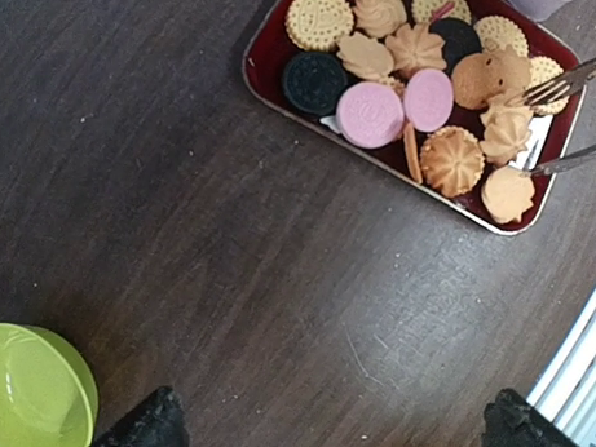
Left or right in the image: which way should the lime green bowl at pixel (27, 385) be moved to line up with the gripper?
right

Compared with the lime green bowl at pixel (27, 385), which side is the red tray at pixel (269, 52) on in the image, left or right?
right

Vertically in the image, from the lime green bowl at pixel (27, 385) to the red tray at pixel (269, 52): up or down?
up

